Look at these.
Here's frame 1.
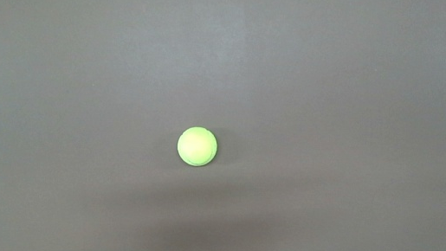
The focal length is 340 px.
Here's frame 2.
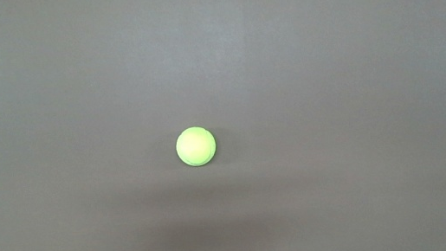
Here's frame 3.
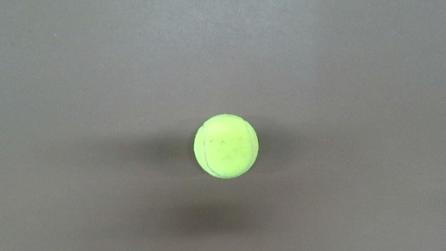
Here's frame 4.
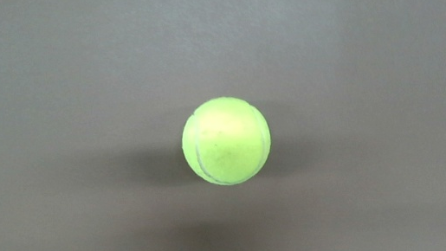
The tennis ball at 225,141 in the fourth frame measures 6.3 centimeters across.
